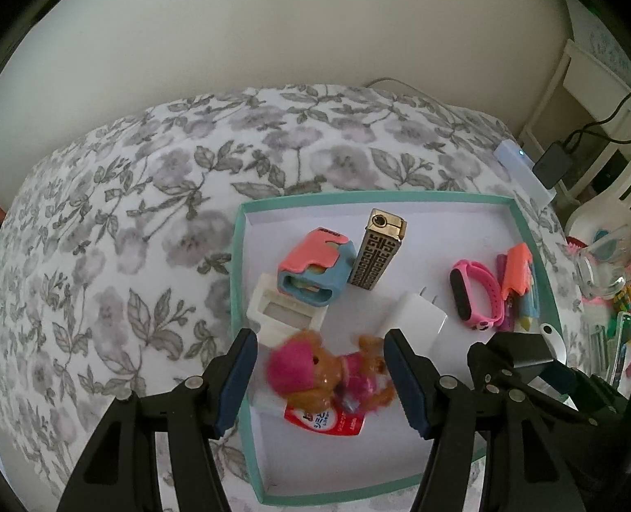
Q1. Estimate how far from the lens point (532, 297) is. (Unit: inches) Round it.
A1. about 7 inches

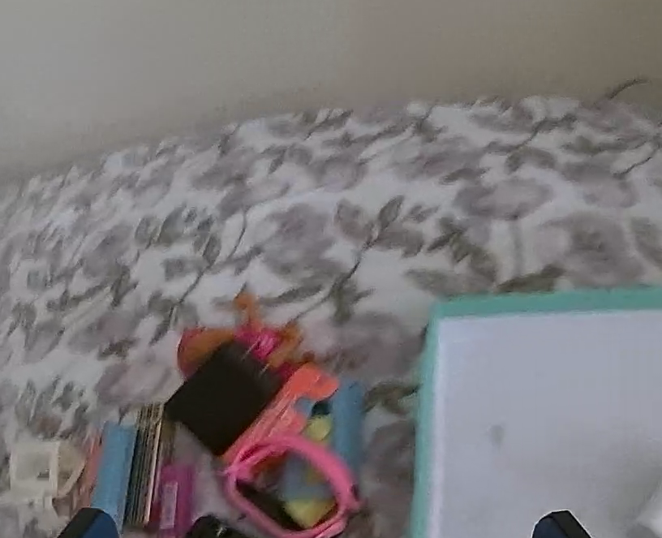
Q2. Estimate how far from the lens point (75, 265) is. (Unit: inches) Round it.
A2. about 18 inches

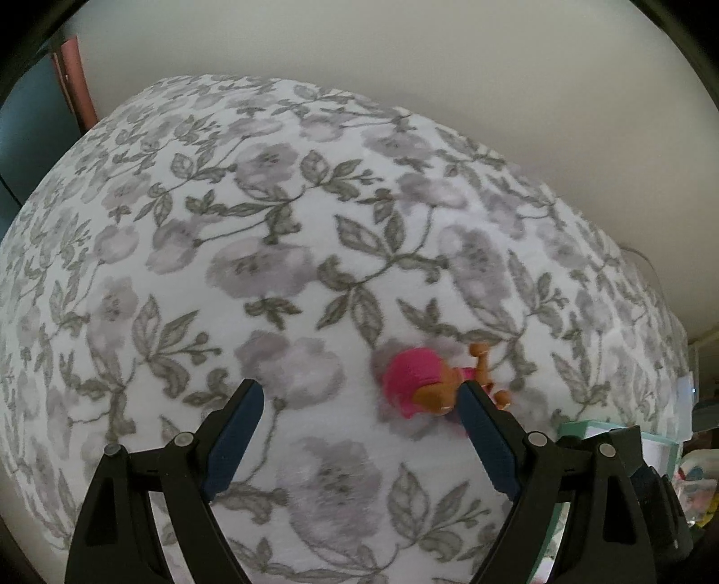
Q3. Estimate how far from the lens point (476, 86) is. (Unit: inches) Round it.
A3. about 9 inches

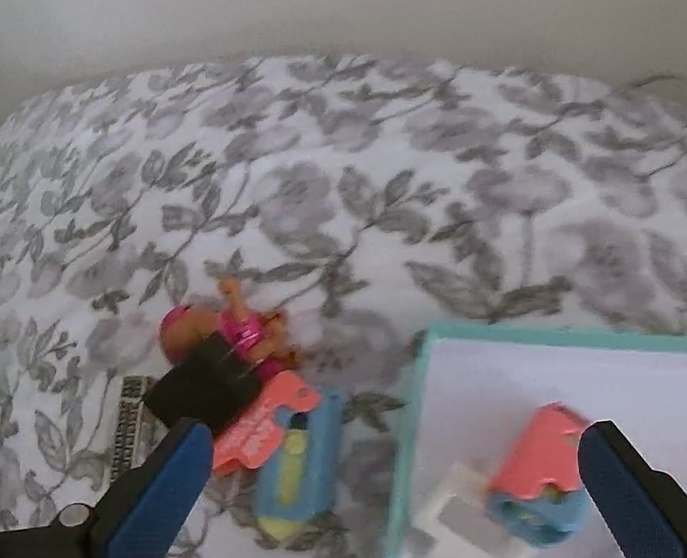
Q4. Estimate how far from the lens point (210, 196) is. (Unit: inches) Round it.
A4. about 13 inches

